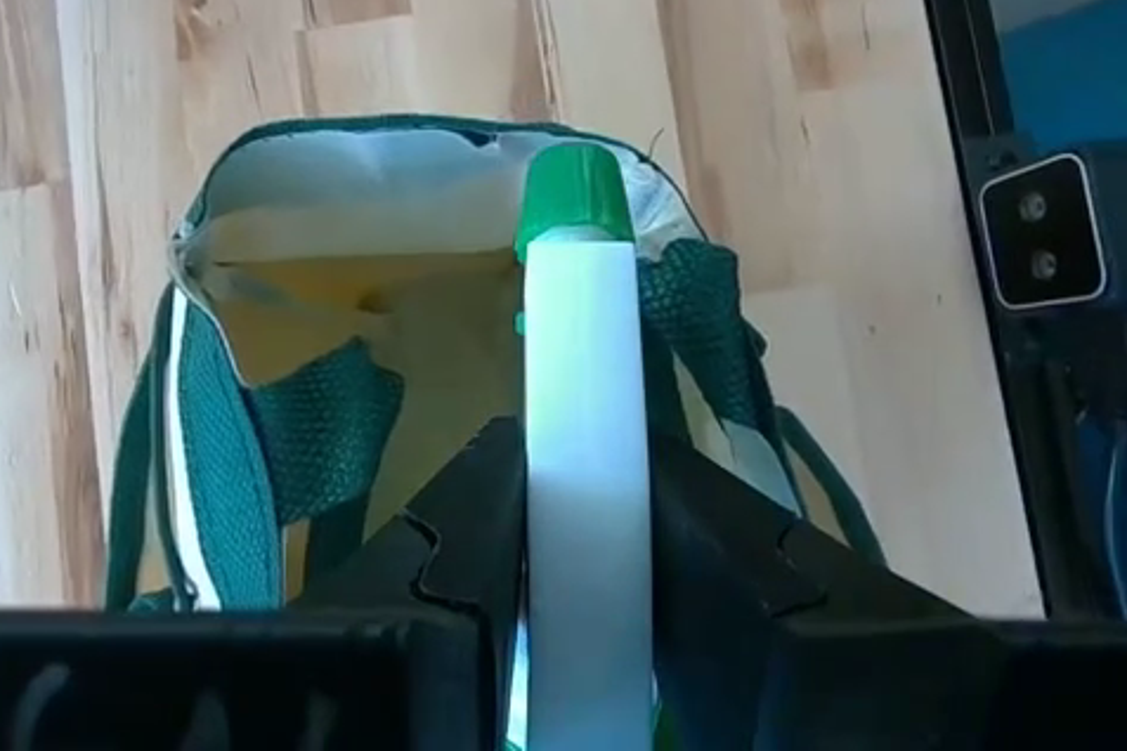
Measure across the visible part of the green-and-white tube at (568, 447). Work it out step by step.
Physical span ≈ 1.4 cm
Edge pixels: (526, 448), (647, 446)
Span in the image = √((647 − 526)² + (448 − 446)²) = 121 px
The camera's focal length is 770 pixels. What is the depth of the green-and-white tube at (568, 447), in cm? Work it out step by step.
Distance = focal length × physical span ÷ span in the image = 770 × 1.4 ÷ 121 = 8.9 cm
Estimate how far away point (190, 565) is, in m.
0.150
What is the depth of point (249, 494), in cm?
13.5
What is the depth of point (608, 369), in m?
0.094
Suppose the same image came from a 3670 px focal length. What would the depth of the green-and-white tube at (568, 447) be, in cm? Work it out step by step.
Distance = focal length × physical span ÷ span in the image = 3670 × 1.4 ÷ 121 = 42.5 cm
